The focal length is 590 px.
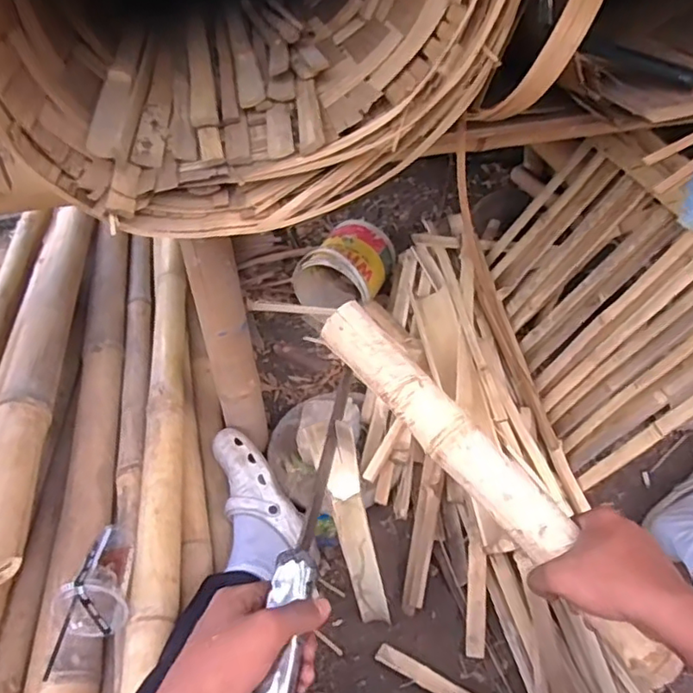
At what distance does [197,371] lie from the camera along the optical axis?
118.9 centimetres

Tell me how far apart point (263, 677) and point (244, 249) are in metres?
1.207

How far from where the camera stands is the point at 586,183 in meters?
1.056

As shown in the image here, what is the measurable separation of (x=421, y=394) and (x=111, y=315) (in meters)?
0.850

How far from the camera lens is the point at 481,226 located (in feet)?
4.308

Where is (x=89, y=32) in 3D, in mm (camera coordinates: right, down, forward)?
(-336, -410, 770)

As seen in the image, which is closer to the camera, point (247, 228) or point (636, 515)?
point (247, 228)

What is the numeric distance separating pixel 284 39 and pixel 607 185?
61.4 centimetres

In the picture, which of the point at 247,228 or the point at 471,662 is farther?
the point at 471,662

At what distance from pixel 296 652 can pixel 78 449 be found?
0.667 metres

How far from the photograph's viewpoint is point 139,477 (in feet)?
3.067

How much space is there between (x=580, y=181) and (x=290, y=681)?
96.9 cm

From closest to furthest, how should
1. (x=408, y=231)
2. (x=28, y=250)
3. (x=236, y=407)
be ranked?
(x=236, y=407)
(x=28, y=250)
(x=408, y=231)

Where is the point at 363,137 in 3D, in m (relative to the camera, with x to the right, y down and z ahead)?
(0.015, -0.187, 0.529)

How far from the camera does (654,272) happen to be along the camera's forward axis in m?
0.929

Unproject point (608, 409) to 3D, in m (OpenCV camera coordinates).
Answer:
(0.422, 0.102, 0.952)

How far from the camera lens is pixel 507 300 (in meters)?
1.149

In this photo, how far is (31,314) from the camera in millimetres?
1012

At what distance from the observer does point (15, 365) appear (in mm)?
942

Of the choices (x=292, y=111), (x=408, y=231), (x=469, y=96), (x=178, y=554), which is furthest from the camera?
(x=408, y=231)

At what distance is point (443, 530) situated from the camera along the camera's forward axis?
97.7 centimetres

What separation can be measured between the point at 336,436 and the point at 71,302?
779 mm

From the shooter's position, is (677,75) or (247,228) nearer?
(247,228)
